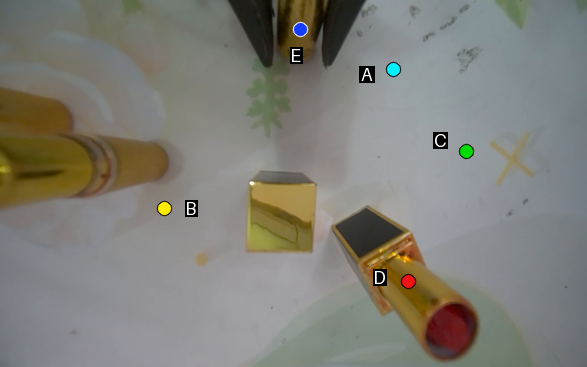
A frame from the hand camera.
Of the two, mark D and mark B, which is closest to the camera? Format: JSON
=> {"estimate": "mark D"}
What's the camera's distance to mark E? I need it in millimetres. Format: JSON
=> {"estimate_mm": 76}
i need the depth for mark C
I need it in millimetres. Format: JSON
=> {"estimate_mm": 115}
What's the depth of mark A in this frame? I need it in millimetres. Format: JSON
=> {"estimate_mm": 107}
